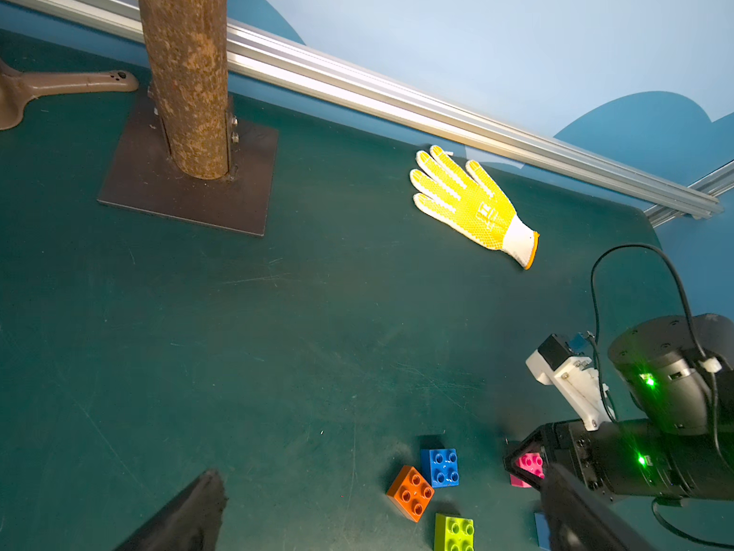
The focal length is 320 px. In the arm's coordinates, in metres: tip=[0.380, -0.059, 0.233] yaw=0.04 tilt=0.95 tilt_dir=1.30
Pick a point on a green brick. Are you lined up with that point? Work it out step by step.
Green brick: at (453, 528)
Where the gripper would land if lowered straight down: (287, 444)
Offset right in the picture ≈ 0.155 m
Offset up in the picture ≈ -0.069 m
Picture right, in the arm's axes = (cos(yaw), sin(yaw)) = (cos(0.04), sin(0.04)) = (0.999, 0.040)
Picture up, in the arm's axes = (-sin(yaw), cos(yaw)) = (-0.040, 0.999)
Move = offset right × picture right + offset up × picture up = 0.155 × (0.999, 0.040) + (-0.069) × (-0.040, 0.999) = (0.158, -0.063) m
Goal = tip + move = (0.380, -0.059) + (0.158, -0.063) = (0.538, -0.122) m
Distance to move = √(0.158² + (-0.063)²) = 0.170 m
Lined up (within 0.02 m)? 0.170 ≥ 0.02, so no
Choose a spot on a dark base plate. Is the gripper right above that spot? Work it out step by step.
Dark base plate: at (147, 185)
Where the gripper would land if lowered straight down: (287, 444)
Offset right in the picture ≈ -0.158 m
Offset up in the picture ≈ 0.215 m
Picture right, in the arm's axes = (cos(yaw), sin(yaw)) = (cos(0.04), sin(0.04)) = (0.999, 0.040)
Picture up, in the arm's axes = (-sin(yaw), cos(yaw)) = (-0.040, 0.999)
Move = offset right × picture right + offset up × picture up = -0.158 × (0.999, 0.040) + 0.215 × (-0.040, 0.999) = (-0.166, 0.208) m
Goal = tip + move = (0.380, -0.059) + (-0.166, 0.208) = (0.214, 0.149) m
Distance to move = √((-0.166)² + 0.208²) = 0.266 m
Lined up (within 0.02 m)? 0.266 ≥ 0.02, so no
